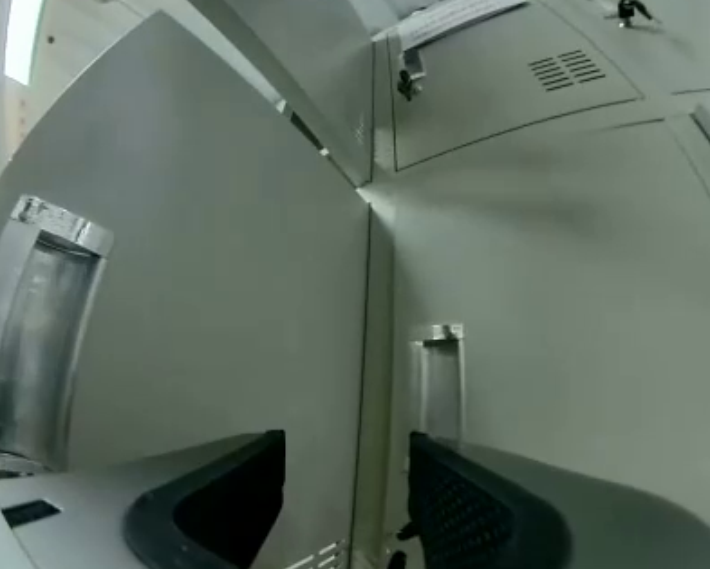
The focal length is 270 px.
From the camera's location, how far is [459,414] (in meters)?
0.17

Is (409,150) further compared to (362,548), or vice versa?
(409,150)

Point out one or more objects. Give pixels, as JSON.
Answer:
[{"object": "closed pale grey locker door", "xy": [598, 423]}]

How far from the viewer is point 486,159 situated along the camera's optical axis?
22.5 centimetres

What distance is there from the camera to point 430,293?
0.21 m

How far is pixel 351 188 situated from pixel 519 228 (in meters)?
0.16

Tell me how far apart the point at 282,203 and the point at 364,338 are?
0.14 m

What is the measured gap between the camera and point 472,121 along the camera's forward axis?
0.25m

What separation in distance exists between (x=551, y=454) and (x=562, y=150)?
224mm

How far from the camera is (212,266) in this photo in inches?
5.11

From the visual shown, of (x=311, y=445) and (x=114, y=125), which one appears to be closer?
(x=114, y=125)

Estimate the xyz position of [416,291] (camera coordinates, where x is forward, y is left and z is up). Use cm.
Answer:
(22.2, -5.0, -0.6)

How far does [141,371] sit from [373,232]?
0.23m

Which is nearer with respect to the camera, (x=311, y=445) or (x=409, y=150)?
(x=311, y=445)

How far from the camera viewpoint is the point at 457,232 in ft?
0.72

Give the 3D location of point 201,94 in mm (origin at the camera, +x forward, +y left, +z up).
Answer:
(131, 89, 113)

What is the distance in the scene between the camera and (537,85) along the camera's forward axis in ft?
0.71

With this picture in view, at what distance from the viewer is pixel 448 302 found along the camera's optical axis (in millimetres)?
202
